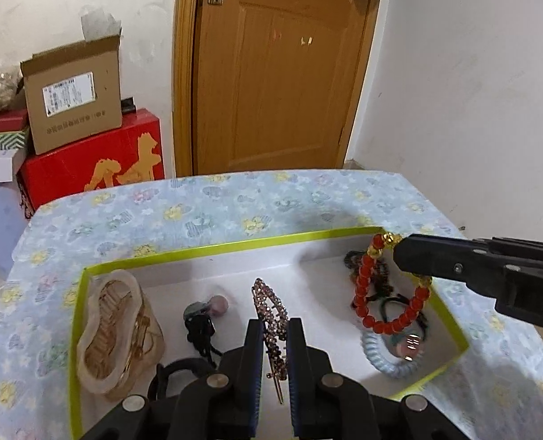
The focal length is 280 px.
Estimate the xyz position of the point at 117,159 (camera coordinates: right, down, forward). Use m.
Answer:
(-0.404, -0.171, 0.633)

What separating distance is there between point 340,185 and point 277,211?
126 mm

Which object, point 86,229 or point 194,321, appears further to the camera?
point 86,229

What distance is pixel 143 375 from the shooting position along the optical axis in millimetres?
142

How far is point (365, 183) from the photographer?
1.346ft

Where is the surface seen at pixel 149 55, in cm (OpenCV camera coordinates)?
(-36.1, -50.8, 66.1)

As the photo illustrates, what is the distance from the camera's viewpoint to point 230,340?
182 millimetres

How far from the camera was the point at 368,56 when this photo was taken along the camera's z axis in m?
1.119

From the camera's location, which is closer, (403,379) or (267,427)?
(267,427)

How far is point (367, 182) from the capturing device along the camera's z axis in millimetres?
414

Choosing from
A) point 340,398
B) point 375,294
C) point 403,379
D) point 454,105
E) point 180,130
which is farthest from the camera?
point 454,105

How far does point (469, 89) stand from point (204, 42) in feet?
3.410

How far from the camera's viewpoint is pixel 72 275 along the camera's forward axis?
0.687ft

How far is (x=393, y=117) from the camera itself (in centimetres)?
122.1

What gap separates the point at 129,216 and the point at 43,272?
11.9cm

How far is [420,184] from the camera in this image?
121.1 centimetres

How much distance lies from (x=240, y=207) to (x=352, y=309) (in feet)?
0.561

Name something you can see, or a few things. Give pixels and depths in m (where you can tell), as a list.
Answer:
- red carton (99, 162): 0.599 m
- wooden door (277, 60): 0.890 m
- pale blue coil tie (393, 360)
- rhinestone hair clip (270, 306): 0.150 m
- cardboard box (71, 92): 0.466 m
